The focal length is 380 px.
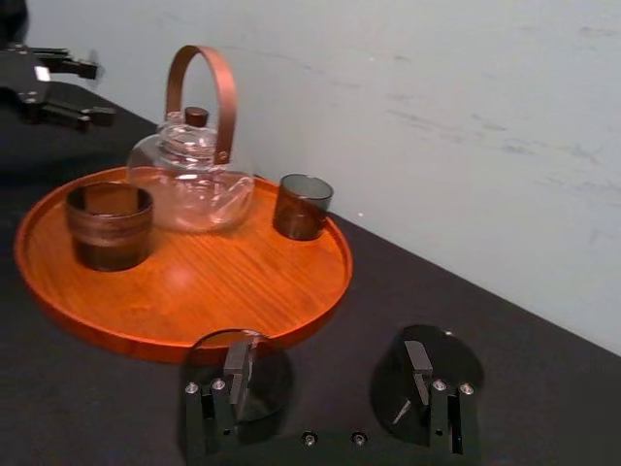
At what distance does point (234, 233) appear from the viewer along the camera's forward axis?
17.59 inches

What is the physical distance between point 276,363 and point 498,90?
0.364 meters

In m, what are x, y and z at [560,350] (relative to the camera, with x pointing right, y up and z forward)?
(0.261, -0.118, 0.398)

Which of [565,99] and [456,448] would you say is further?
[565,99]

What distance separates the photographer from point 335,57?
0.496 meters

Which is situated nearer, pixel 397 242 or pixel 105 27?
pixel 397 242

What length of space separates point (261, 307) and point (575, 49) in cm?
38.6

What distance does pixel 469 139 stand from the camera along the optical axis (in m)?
0.439

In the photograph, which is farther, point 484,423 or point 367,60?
point 367,60

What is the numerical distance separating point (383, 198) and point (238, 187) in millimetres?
208

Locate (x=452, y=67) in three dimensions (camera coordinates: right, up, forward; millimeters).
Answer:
(157, 192, 425)

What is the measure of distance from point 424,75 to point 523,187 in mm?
172

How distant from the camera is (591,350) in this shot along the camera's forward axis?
41.0 cm

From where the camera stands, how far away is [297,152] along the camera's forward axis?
1.880 ft

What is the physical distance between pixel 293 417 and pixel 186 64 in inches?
14.69

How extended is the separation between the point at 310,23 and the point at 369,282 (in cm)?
34.5

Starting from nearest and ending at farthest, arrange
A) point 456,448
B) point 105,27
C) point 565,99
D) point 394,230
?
point 456,448, point 565,99, point 394,230, point 105,27

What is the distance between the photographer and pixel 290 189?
47.9cm

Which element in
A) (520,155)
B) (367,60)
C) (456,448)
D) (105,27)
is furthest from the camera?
(105,27)

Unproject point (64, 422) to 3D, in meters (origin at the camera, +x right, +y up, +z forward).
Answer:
(-0.150, -0.112, 0.229)

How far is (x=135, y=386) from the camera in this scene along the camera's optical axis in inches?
10.22

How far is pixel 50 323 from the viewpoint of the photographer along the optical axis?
0.942 feet

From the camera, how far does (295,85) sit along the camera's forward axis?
540 millimetres
